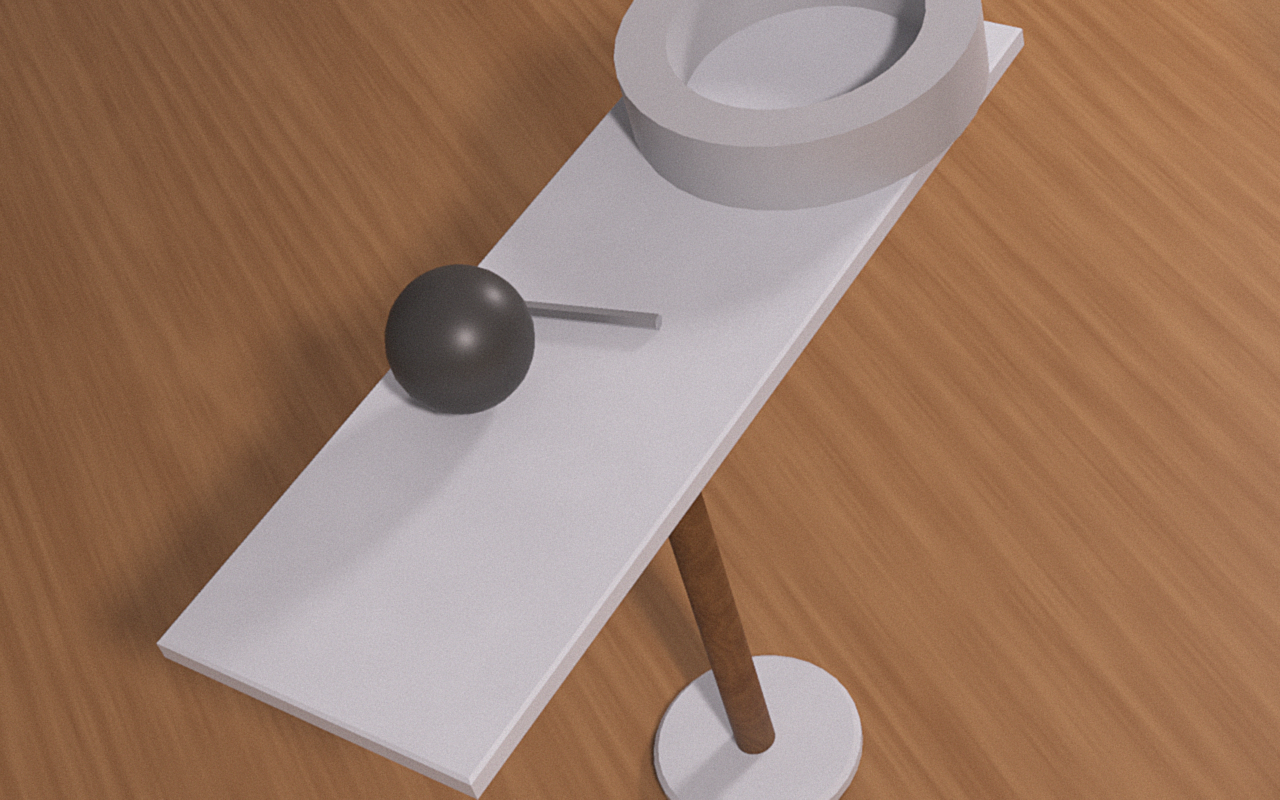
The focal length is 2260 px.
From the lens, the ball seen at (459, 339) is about 0.577 m away.
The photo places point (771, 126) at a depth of 0.622 m.
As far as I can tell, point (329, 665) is 0.557 m from the camera.
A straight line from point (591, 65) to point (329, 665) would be 0.547 m long.
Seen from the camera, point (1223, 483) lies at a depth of 0.808 m.
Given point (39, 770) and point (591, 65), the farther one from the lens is point (591, 65).
